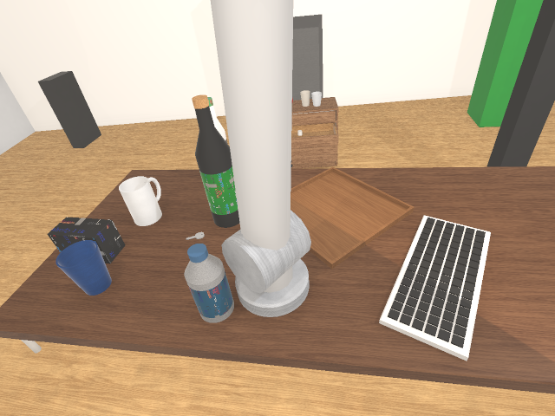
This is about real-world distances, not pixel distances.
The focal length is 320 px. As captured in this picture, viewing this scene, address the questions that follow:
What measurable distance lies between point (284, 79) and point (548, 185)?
79.3 centimetres

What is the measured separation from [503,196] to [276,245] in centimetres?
60.8

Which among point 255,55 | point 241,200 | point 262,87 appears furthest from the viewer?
point 241,200

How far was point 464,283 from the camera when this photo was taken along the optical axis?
0.563 m

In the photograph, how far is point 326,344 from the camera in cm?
51.6

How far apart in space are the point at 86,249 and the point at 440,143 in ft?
8.291

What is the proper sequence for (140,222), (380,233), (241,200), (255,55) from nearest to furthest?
(255,55)
(241,200)
(380,233)
(140,222)

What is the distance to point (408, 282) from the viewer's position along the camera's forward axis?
575 mm

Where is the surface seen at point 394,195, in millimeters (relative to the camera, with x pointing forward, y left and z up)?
(809, -293, 32)

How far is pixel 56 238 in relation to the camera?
27.38 inches

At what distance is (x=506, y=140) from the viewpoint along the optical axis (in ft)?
5.045

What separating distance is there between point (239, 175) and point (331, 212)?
0.403 metres

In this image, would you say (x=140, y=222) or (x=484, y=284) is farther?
(x=140, y=222)

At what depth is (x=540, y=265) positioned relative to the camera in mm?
596

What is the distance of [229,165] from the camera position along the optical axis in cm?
69.2

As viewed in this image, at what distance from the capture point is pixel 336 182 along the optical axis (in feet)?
2.872

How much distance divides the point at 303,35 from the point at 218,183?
6.204 ft

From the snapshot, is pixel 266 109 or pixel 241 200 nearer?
pixel 266 109

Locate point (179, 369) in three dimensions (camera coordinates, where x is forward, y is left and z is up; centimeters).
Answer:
(126.3, 38.3, -63.5)

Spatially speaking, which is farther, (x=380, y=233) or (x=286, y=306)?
(x=380, y=233)

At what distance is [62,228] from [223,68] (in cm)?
58.6

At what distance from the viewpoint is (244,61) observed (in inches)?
12.33

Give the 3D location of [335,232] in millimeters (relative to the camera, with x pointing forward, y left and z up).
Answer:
(717, -129, -55)
